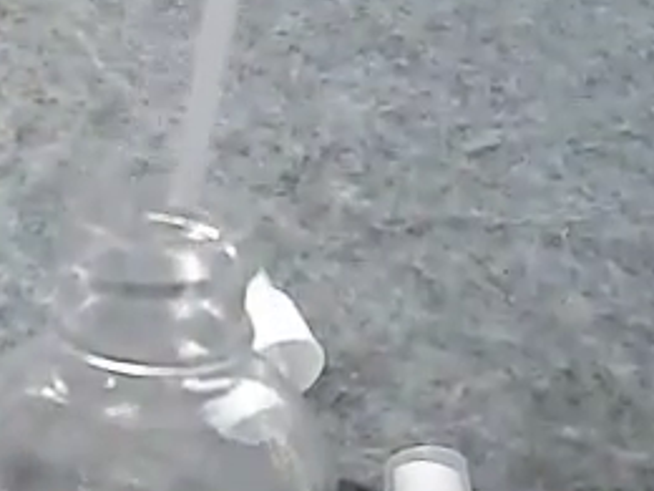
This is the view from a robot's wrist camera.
What's the spatial distance between the spot at pixel 328,147 and the spot at pixel 532,134, in millimetres? A rough figure will do. Return JSON.
=> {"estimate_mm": 77}
From the spot at pixel 391,255, how far is the spot at pixel 642,101, in millimetres? A rough figure will do. Return JSON.
=> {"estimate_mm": 135}
How far off is the spot at pixel 509,117 from whoever took this picture, in millimetres? A rough figure will do. Return JSON.
=> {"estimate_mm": 403}
